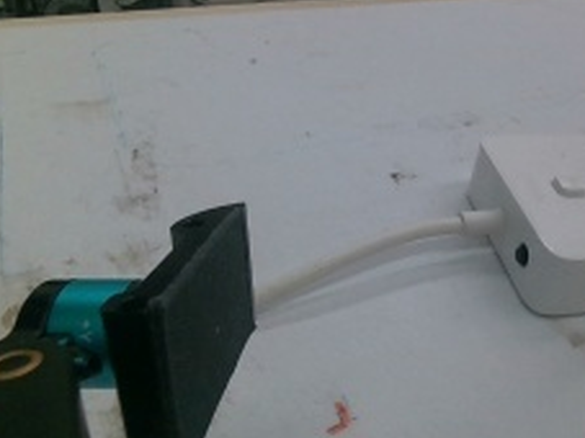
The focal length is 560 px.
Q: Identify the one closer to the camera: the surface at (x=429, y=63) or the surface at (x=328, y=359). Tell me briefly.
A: The surface at (x=328, y=359) is nearer the lens.
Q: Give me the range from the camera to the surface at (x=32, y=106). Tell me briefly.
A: The camera is 330 mm from the surface at (x=32, y=106).
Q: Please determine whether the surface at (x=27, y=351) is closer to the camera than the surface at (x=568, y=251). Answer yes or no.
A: Yes.
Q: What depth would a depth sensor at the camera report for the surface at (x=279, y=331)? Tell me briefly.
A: Around 200 mm.
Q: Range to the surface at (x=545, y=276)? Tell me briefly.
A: 191 mm.
